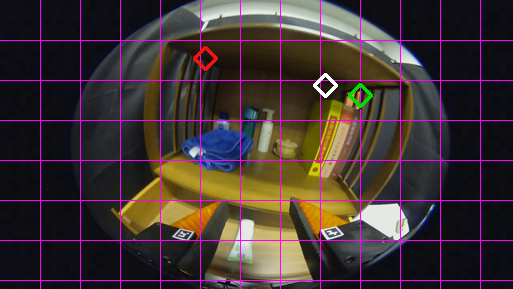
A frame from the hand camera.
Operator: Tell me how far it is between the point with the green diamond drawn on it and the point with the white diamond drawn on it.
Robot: 18.3 centimetres
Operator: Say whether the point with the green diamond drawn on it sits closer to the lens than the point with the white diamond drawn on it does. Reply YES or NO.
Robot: YES
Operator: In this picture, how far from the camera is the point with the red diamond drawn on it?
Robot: 33.3 centimetres
